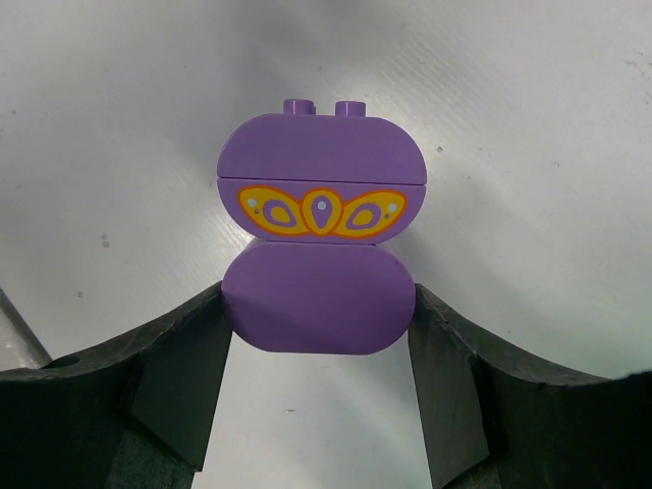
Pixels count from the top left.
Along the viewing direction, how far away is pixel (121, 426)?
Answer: About 71 millimetres
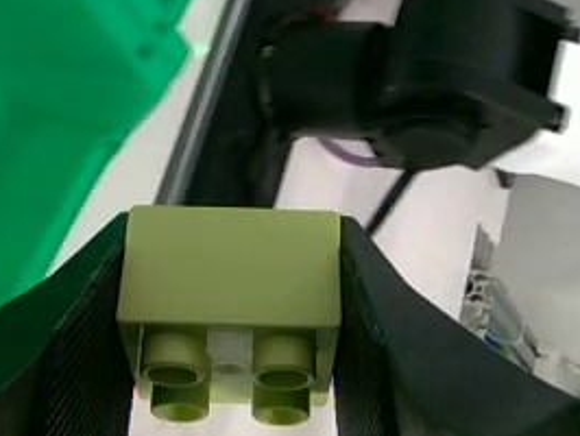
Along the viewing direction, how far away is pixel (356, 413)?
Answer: About 94 millimetres
